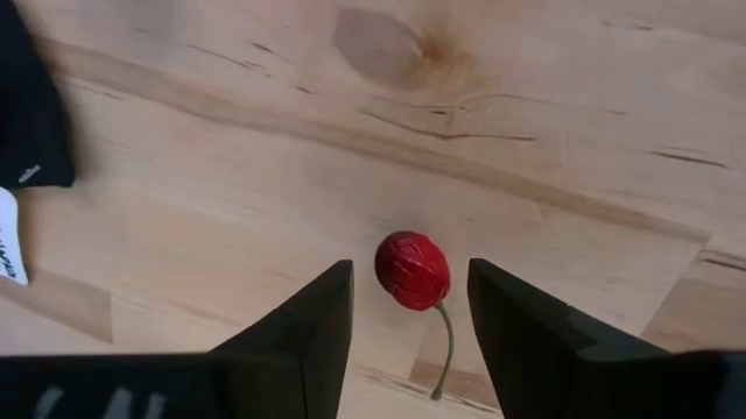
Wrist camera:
[INFO] end effector tip to the small red cherry near [410, 270] distance: 0.2 cm.
